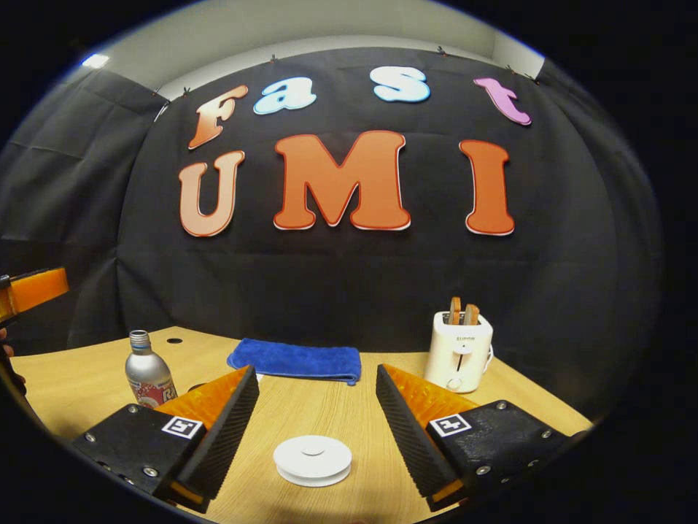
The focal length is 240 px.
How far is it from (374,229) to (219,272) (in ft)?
1.608

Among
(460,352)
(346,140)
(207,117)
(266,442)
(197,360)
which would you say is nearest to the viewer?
(266,442)

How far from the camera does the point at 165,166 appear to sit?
65.7 cm

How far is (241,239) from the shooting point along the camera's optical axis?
2.093ft

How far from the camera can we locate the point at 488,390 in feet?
1.218

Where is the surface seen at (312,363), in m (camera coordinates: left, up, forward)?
(0.085, -0.293, 0.535)

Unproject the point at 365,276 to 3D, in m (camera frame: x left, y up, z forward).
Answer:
(-0.043, -0.042, 0.614)

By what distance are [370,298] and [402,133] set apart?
21.38 inches

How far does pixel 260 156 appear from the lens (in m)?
0.625

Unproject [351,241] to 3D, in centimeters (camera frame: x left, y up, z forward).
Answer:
(-0.8, 6.0, 61.1)

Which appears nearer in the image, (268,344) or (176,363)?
(176,363)

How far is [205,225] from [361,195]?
19.84 inches

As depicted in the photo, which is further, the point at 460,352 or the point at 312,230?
the point at 312,230

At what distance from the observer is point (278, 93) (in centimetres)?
63.0

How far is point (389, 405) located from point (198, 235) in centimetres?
77.5

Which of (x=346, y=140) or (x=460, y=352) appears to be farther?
(x=346, y=140)

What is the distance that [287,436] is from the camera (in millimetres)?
262

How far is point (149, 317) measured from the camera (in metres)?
0.651

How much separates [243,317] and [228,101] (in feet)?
3.254

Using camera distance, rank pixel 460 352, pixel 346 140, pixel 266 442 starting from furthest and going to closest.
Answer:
1. pixel 346 140
2. pixel 460 352
3. pixel 266 442

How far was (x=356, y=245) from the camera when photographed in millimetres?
610

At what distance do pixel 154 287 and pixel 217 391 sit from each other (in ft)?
2.898

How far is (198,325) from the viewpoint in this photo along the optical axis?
0.670 metres
